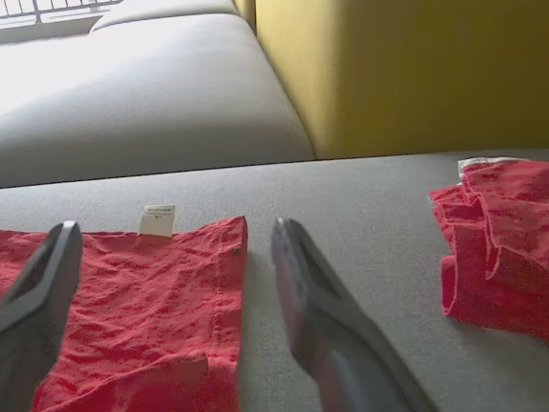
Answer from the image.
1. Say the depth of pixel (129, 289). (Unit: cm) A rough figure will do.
The camera is 32 cm from pixel (129, 289).
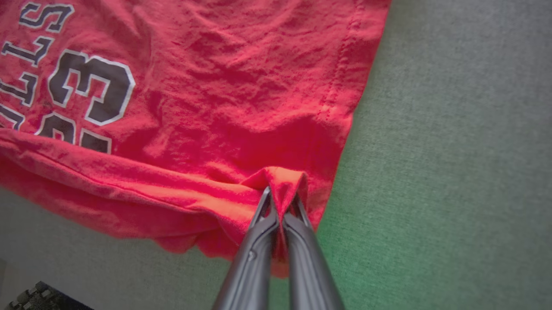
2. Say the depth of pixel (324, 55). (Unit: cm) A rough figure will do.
The camera is 13 cm from pixel (324, 55).
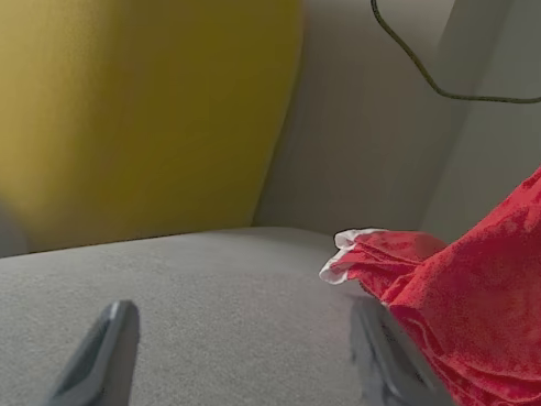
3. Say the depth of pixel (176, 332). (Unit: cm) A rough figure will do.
The camera is 27 cm from pixel (176, 332).
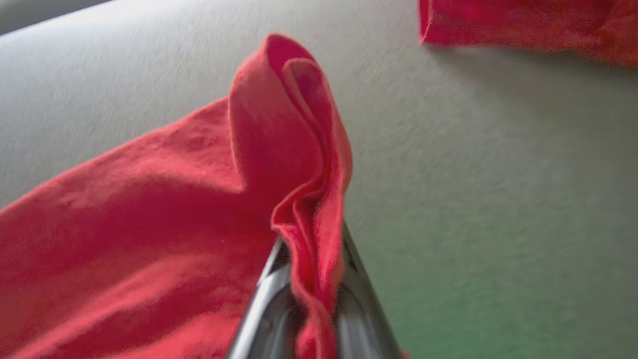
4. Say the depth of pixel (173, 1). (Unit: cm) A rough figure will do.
The camera is 29 cm from pixel (173, 1).
